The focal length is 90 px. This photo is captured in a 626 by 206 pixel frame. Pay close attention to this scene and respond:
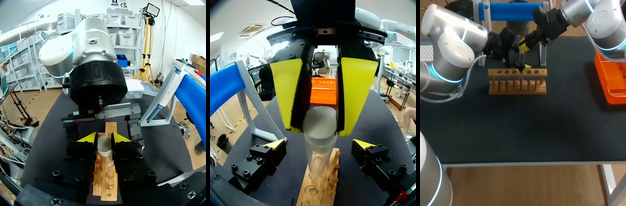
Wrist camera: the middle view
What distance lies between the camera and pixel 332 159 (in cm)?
20.6

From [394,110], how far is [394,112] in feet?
0.268

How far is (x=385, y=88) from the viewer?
2452mm

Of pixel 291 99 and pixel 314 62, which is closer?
pixel 291 99

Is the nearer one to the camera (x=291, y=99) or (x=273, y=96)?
(x=291, y=99)

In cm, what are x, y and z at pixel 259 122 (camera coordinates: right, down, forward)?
(-24.4, 8.7, 35.6)

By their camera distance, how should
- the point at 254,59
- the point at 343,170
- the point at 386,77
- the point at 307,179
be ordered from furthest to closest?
the point at 386,77 → the point at 254,59 → the point at 343,170 → the point at 307,179

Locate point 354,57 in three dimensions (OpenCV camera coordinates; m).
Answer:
(0.037, -0.042, 0.071)

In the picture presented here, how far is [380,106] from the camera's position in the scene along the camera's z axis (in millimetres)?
408

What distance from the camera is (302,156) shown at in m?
0.233

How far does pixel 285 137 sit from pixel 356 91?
0.950ft

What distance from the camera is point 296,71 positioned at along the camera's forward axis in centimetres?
8.1

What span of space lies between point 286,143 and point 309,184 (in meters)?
0.157

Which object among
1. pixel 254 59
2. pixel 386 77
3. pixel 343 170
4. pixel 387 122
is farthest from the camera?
pixel 386 77

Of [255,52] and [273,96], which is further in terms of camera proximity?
[255,52]

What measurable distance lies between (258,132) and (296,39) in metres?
0.333

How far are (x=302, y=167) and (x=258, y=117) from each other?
1.058 ft

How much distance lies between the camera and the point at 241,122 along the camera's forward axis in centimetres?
145.5

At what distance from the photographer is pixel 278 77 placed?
82mm

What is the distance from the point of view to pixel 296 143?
270 mm

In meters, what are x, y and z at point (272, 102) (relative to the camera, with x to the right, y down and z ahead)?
(-0.234, -0.003, 0.490)

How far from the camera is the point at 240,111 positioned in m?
1.804

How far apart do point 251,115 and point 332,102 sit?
1.861m
